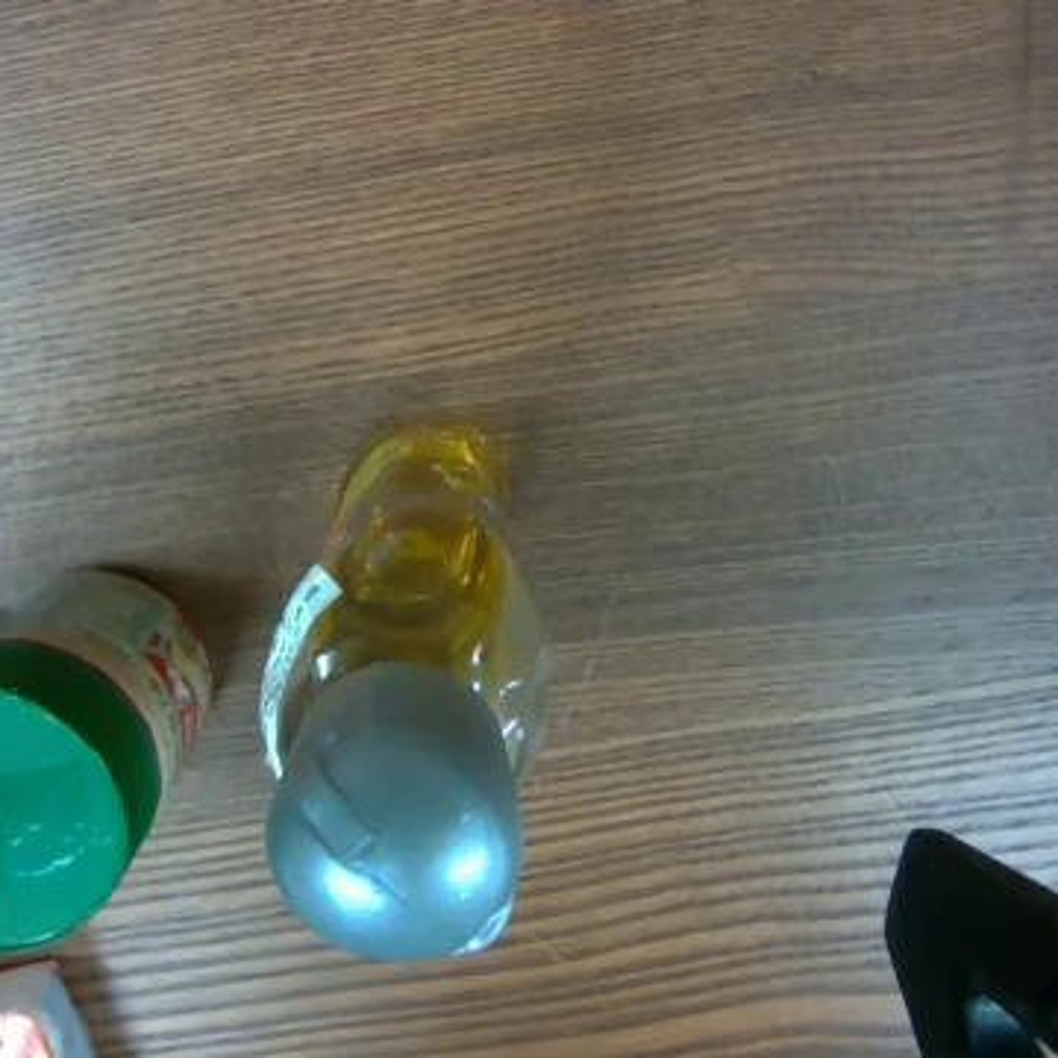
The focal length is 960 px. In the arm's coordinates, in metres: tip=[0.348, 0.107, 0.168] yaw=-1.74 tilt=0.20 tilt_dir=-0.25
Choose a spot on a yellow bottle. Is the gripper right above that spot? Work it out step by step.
Yellow bottle: pixel (415, 636)
Where the gripper would land: (428, 804)
Gap right in the image ≈ -0.001 m
Gap up in the image ≈ 0.008 m
Image right, in the arm's axes = (cos(yaw), sin(yaw)) = (cos(-1.74), sin(-1.74)) = (-0.168, -0.986)
Image up, in the arm's axes = (-sin(yaw), cos(yaw)) = (0.986, -0.168)
Move = gap right × image right + gap up × image up = -0.001 × (-0.168, -0.986) + 0.008 × (0.986, -0.168) = (0.008, 0.000) m
New position = tip + move = (0.348, 0.107) + (0.008, 0.000) = (0.356, 0.107) m
Distance to move = √(0.008² + 0.000²) = 0.008 m
Lined up (within 0.02 m)? 0.008 < 0.02, so yes
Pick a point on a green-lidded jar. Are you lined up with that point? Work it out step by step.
Green-lidded jar: pixel (4, 794)
Where the gripper would land: (428, 804)
Gap right in the image ≈ -0.090 m
Gap up in the image ≈ -0.046 m
Image right, in the arm's axes = (cos(yaw), sin(yaw)) = (cos(-1.74), sin(-1.74)) = (-0.168, -0.986)
Image up, in the arm's axes = (-sin(yaw), cos(yaw)) = (0.986, -0.168)
Move = gap right × image right + gap up × image up = -0.090 × (-0.168, -0.986) + (-0.046) × (0.986, -0.168) = (-0.030, 0.096) m
New position = tip + move = (0.348, 0.107) + (-0.030, 0.096) = (0.318, 0.203) m
Distance to move = √((-0.030)² + 0.096²) = 0.101 m
Lined up (within 0.02 m)? 0.101 ≥ 0.02, so no
